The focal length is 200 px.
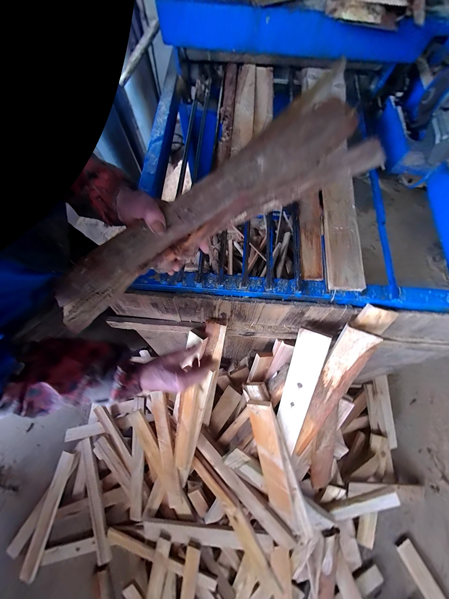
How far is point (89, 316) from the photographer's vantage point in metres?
0.334

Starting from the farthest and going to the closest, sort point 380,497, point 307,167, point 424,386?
point 424,386
point 380,497
point 307,167

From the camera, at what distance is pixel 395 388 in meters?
1.086

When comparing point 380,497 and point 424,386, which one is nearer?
point 380,497

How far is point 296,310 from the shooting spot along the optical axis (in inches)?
18.46

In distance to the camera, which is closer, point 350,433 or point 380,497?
point 380,497

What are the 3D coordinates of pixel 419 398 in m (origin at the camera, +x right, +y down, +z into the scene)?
(1.099, 0.559, 1.104)

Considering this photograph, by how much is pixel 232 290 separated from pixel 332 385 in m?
0.365

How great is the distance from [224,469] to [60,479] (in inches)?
34.97

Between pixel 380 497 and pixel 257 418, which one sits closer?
pixel 257 418

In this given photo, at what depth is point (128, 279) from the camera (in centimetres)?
31.3

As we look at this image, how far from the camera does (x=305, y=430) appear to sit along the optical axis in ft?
1.928

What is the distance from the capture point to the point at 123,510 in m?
0.919

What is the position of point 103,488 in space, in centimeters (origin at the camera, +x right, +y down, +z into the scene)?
(-58.1, 90.5, 93.7)

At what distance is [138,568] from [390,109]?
82.11 inches

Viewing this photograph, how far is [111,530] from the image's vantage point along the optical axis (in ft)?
2.806

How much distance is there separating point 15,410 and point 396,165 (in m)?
1.069

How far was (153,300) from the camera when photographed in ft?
1.514

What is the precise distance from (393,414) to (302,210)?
48.54 inches

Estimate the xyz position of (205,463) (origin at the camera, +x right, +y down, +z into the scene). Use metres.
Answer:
(-0.072, 0.613, 0.730)

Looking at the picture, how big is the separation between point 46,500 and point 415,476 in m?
1.806

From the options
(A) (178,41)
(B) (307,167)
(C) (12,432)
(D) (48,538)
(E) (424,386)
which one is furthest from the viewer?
(E) (424,386)

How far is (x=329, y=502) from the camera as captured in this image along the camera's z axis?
734 millimetres
